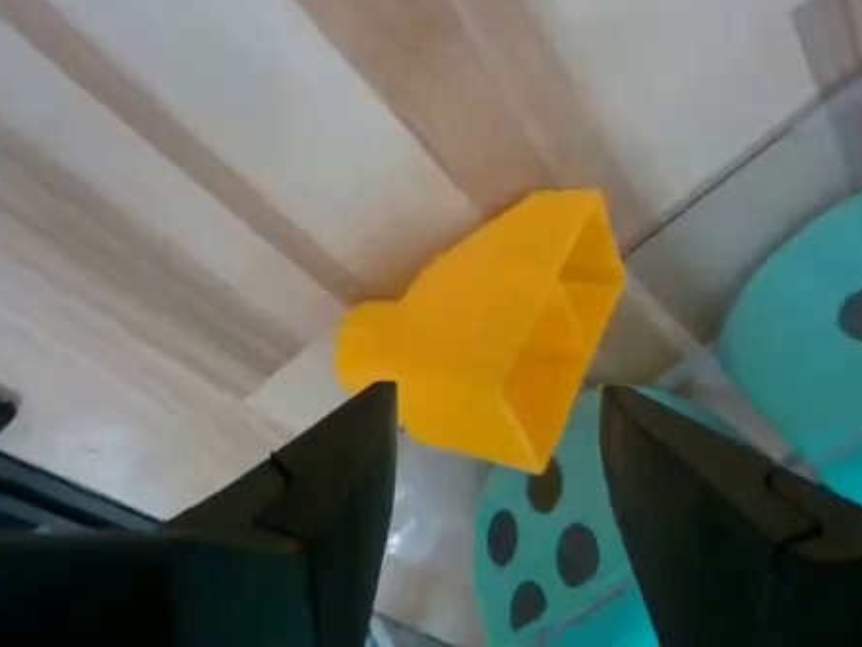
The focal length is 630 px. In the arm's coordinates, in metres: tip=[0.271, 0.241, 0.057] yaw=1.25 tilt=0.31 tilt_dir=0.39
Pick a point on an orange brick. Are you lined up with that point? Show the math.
Orange brick: at (489, 345)
Where the gripper would land: (427, 227)
Offset right in the image ≈ 0.005 m
Offset up in the image ≈ -0.007 m
Image right, in the arm's axes = (cos(yaw), sin(yaw)) = (cos(1.25), sin(1.25)) = (0.315, 0.949)
Image up, in the arm's axes = (-sin(yaw), cos(yaw)) = (-0.949, 0.315)
Move = offset right * image right + offset up * image up = 0.005 * (0.315, 0.949) + (-0.007) * (-0.949, 0.315) = (0.008, 0.003) m
Goal = tip + move = (0.271, 0.241) + (0.008, 0.003) = (0.279, 0.244) m
Distance to move = sqrt(0.008^2 + 0.003^2) = 0.009 m
Lined up (within 0.02 m)? 0.009 < 0.02, so yes
